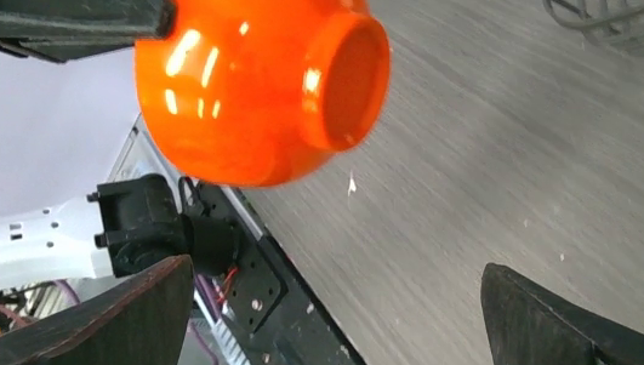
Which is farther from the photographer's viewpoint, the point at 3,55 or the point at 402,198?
the point at 3,55

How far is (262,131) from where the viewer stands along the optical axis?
0.619 feet

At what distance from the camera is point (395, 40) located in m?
0.48

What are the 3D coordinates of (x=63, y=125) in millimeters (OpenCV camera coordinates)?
(-352, -77, 734)

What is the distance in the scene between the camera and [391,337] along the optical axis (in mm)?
418

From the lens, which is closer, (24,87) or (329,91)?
(329,91)

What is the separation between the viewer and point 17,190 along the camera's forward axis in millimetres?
749

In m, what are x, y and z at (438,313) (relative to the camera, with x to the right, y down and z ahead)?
(0.090, 0.101, 0.394)

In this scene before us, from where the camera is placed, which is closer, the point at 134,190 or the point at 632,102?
the point at 632,102

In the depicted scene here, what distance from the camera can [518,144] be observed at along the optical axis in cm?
37.6

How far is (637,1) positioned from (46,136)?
0.70 meters

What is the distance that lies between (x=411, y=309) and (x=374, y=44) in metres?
0.27

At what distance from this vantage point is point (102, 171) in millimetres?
805

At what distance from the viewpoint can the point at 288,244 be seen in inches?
20.55

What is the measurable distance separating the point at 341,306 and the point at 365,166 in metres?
0.13

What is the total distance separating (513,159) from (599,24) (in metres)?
0.10

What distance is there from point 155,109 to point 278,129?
0.04 meters

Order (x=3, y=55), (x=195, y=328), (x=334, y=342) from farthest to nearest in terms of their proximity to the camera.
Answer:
1. (x=3, y=55)
2. (x=195, y=328)
3. (x=334, y=342)

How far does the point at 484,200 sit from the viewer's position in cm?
38.6

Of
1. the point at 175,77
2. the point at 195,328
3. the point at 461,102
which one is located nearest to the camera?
the point at 175,77

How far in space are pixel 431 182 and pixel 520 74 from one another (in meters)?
0.10

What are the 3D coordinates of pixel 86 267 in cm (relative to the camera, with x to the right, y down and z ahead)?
(-20.2, 7.3, 45.5)

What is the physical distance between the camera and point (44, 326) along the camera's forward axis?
9.5 cm
